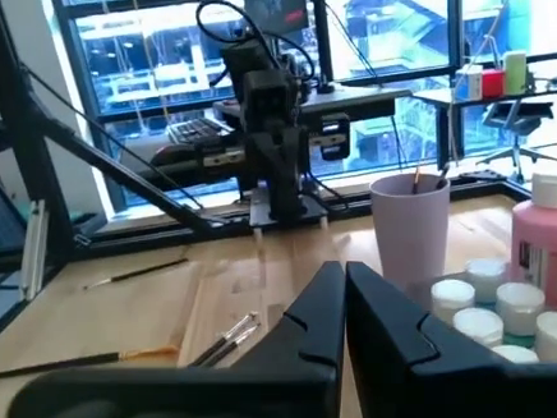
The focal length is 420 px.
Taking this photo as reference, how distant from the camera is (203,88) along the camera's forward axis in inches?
135.97

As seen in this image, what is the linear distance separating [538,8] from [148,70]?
3.30m

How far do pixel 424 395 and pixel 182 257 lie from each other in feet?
1.99

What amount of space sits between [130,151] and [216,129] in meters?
0.24

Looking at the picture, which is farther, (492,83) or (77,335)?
(492,83)

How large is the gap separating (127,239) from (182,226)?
8.8 centimetres

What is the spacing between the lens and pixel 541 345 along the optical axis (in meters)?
0.21

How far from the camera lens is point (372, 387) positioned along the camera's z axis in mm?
76

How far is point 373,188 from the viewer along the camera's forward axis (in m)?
0.41

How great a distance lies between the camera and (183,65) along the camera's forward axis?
3.39 meters

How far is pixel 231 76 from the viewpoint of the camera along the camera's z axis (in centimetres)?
52.9

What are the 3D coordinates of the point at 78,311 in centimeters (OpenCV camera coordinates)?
(-24.3, 12.5, 52.5)

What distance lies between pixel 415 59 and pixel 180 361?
3.62 metres

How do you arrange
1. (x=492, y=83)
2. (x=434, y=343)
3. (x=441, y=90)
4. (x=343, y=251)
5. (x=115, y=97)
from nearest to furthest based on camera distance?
(x=434, y=343)
(x=343, y=251)
(x=492, y=83)
(x=441, y=90)
(x=115, y=97)

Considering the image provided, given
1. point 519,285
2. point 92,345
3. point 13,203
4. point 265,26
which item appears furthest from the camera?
point 13,203

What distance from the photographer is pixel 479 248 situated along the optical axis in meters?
0.51

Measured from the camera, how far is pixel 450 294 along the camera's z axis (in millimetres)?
252

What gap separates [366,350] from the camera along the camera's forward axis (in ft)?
0.26

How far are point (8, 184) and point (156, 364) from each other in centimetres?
350.2

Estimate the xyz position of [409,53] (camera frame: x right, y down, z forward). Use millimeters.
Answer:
(1126, -1338, 3452)

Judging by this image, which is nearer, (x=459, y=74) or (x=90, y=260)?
(x=90, y=260)

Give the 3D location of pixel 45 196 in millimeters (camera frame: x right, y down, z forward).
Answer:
(-346, -19, 642)

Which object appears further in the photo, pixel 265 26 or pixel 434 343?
pixel 265 26
